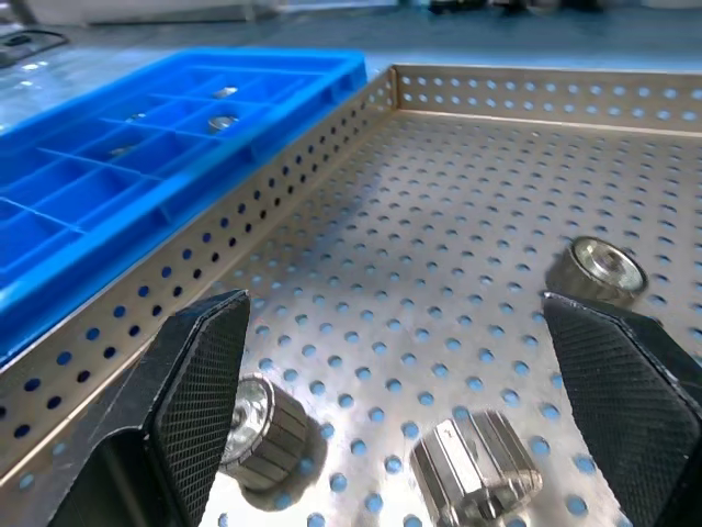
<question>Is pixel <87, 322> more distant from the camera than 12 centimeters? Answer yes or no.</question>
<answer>yes</answer>
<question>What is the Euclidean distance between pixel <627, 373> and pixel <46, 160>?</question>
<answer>43.1 centimeters</answer>
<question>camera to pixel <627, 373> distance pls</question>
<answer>7.2 centimeters</answer>
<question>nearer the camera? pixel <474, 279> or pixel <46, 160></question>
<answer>pixel <474, 279></answer>
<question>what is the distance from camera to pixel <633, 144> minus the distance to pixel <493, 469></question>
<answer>16.8 centimeters</answer>
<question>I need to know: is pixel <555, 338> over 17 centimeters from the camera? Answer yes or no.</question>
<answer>no</answer>
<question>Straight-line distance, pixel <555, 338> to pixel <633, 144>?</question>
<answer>26.2 centimeters</answer>
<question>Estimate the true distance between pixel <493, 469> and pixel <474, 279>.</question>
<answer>11.4 centimeters</answer>
